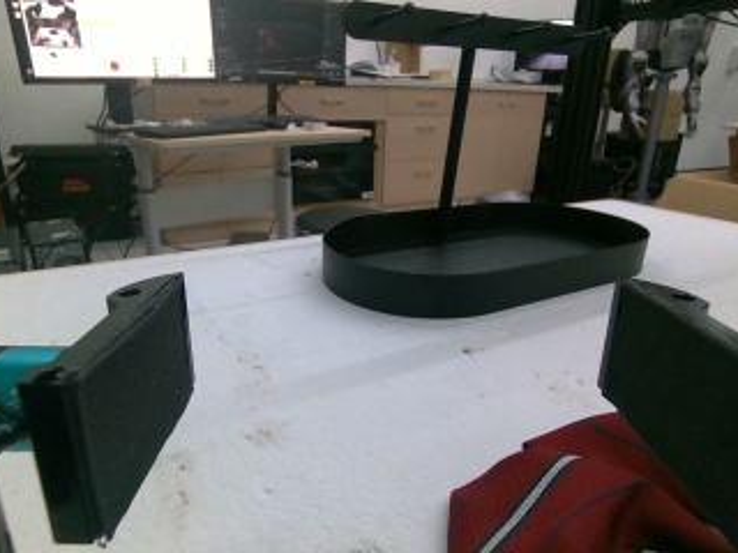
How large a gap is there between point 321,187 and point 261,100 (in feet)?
2.016

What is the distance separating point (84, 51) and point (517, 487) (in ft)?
5.598

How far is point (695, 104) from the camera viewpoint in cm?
346.5

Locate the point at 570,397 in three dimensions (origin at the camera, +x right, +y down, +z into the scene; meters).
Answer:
(0.097, 0.059, 0.246)

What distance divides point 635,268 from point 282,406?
0.318m

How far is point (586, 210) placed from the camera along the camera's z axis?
503 millimetres

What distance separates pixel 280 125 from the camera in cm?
175.1

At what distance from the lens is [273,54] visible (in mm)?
1860

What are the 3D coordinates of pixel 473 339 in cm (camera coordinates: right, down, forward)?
(6.1, 3.7, 29.9)

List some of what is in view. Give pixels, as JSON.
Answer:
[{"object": "tie", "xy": [573, 501]}]

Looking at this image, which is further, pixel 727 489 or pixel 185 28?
pixel 185 28

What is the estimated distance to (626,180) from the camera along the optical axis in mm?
3605

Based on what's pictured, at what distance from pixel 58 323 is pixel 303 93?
100.66 inches

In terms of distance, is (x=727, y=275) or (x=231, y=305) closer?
(x=231, y=305)

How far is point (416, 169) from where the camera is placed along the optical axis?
10.531 ft

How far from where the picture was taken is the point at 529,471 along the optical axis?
16.0 centimetres

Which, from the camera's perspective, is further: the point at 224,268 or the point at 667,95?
the point at 667,95

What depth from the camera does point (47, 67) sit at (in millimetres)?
1369
